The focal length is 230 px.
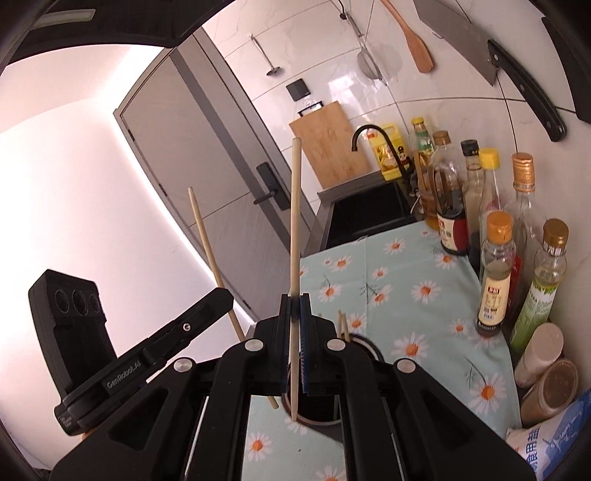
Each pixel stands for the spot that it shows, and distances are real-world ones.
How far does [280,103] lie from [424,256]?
35.24 inches

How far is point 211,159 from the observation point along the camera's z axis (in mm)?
1173

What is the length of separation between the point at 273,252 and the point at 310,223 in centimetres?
33.2

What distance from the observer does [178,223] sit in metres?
1.478

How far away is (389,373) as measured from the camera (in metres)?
0.068

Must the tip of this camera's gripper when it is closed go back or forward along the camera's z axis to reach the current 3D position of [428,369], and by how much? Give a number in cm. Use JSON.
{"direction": "forward", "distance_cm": 13.2}

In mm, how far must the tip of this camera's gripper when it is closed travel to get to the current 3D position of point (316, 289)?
457

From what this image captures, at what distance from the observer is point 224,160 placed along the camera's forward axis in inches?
45.63

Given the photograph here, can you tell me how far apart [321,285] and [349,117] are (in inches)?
29.84

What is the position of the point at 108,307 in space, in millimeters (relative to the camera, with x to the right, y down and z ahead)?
(-1056, 354, 946)

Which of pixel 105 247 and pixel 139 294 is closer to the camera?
pixel 105 247

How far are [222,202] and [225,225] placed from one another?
0.536ft

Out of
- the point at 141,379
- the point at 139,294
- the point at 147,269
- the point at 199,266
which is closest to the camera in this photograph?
the point at 141,379

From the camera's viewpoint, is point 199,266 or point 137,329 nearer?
point 137,329

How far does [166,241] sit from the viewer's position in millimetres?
1422

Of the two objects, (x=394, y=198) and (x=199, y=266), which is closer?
(x=394, y=198)

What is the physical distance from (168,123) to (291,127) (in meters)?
0.785

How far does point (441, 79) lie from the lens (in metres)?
0.279

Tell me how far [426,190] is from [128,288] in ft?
4.953

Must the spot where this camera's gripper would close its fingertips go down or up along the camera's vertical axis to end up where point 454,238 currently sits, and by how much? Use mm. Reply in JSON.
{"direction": "up", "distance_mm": 52}

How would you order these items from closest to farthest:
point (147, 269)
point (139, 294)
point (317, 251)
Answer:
point (317, 251)
point (139, 294)
point (147, 269)

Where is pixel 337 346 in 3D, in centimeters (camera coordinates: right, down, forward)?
(1.7, 3.8, 7.8)

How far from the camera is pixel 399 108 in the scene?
774 mm

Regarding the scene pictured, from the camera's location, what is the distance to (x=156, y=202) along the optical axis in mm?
1402

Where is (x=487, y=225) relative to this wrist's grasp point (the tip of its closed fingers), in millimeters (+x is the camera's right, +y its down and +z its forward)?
(217, -59, 55)

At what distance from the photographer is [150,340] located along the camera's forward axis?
3.98 inches

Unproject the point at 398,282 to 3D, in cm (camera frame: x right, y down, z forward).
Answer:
(22.6, 7.9, 44.8)
